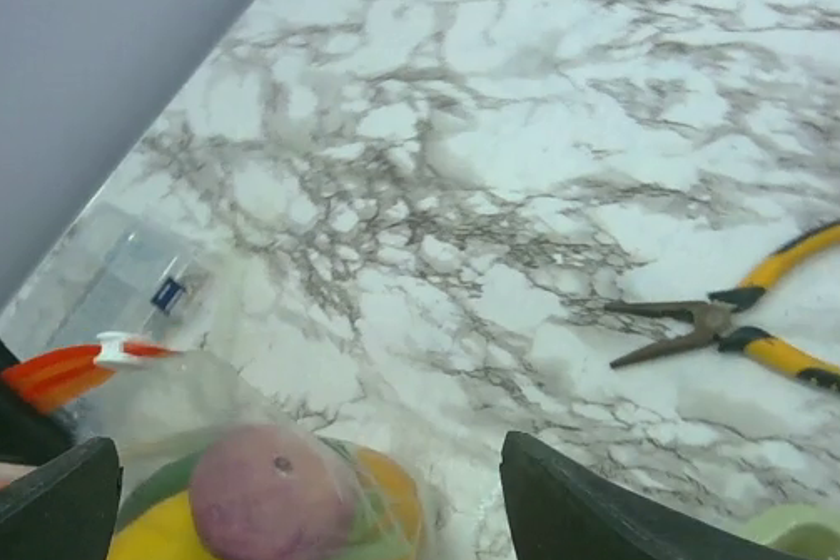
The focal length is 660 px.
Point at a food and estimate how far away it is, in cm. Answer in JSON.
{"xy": [273, 495], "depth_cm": 28.1}
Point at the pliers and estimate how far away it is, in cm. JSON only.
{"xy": [710, 316], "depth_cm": 37.0}
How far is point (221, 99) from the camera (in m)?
0.658
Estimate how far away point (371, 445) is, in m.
0.437
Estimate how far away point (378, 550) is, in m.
0.318
